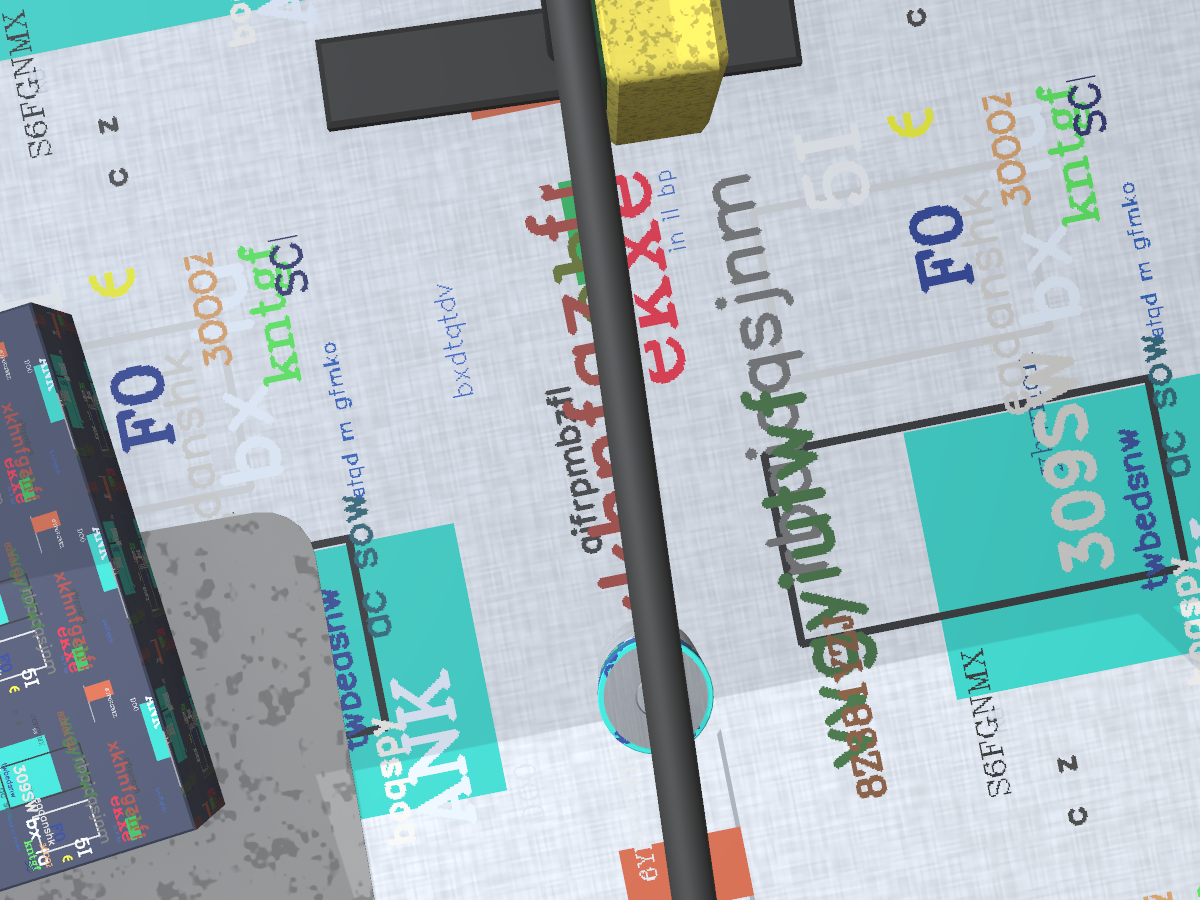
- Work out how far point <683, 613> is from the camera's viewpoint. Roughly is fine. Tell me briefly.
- Point <683, 613> has a depth from the camera of 0.92 meters.
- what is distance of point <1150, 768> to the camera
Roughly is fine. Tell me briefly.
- Relative to the camera, point <1150, 768> sits at a depth of 0.92 meters.
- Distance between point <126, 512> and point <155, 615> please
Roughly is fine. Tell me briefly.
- The vector from point <126, 512> to point <155, 615> has a length of 0.04 meters.
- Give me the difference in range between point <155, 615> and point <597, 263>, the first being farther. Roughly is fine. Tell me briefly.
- The distance from the camera to point <155, 615> exceeds that to point <597, 263> by 0.42 meters.
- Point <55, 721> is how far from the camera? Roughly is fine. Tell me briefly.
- Along the camera's viewing axis, point <55, 721> is 0.85 meters out.
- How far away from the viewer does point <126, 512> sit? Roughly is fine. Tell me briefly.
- Along the camera's viewing axis, point <126, 512> is 0.90 meters out.
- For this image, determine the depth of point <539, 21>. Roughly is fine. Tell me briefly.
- Point <539, 21> sits 0.91 meters from the camera.
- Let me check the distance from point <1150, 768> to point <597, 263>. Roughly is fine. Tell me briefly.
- The distance separating point <1150, 768> and point <597, 263> is roughly 0.50 meters.
